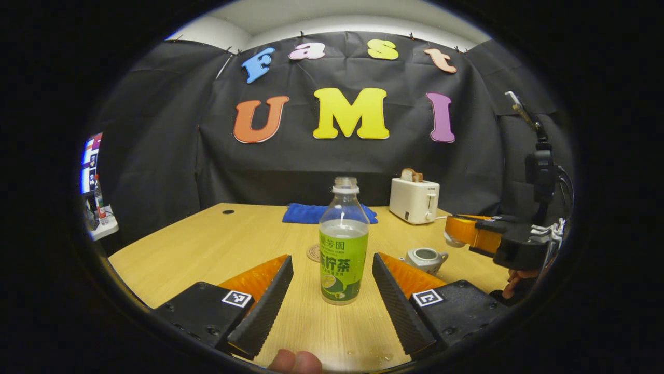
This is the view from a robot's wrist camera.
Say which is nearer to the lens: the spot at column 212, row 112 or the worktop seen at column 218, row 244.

worktop seen at column 218, row 244

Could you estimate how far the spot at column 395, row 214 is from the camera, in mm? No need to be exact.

595

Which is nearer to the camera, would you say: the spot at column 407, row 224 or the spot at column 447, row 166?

spot at column 407, row 224

